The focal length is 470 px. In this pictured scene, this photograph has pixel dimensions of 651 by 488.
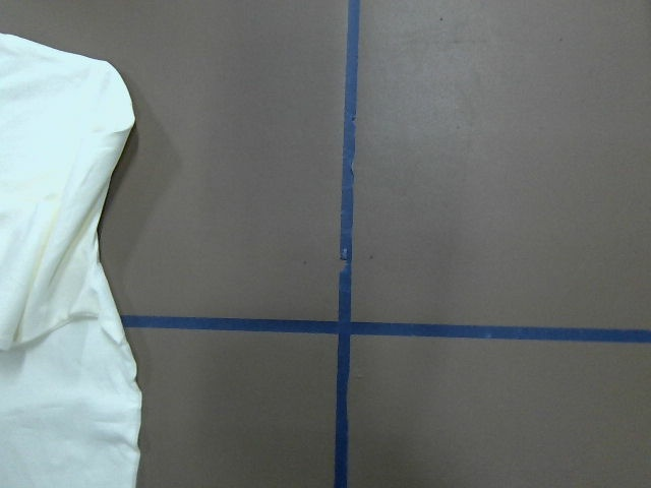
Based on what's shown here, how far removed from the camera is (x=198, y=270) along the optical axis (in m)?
0.394

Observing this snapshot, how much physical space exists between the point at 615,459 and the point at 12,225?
523 millimetres

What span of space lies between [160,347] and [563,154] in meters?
0.363

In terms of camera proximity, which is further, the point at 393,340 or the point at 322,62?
the point at 322,62

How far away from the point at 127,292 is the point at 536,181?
1.146 feet

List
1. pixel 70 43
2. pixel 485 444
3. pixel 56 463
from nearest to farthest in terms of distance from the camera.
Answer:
pixel 485 444
pixel 56 463
pixel 70 43

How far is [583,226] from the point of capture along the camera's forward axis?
0.368 metres

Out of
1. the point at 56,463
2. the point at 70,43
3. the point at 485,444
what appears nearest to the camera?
the point at 485,444

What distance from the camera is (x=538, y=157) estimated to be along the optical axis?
379 millimetres

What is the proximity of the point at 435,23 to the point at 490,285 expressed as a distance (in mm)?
227

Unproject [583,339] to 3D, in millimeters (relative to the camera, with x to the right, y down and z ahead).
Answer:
(195, 73, 356)

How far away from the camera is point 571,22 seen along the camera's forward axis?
39.1cm

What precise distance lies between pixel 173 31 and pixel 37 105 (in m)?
0.143

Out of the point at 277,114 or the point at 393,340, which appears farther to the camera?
the point at 277,114

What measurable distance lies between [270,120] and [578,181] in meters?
0.257

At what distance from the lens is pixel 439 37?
40.1cm

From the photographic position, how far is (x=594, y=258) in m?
0.363

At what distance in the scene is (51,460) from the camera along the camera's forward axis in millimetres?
380

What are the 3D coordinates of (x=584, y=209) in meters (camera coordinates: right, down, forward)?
(0.202, -0.026, 0.369)

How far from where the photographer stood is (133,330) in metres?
0.393

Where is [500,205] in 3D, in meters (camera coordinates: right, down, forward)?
(0.139, -0.029, 0.376)

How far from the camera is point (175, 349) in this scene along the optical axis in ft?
1.269

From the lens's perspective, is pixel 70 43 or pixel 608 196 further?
pixel 70 43
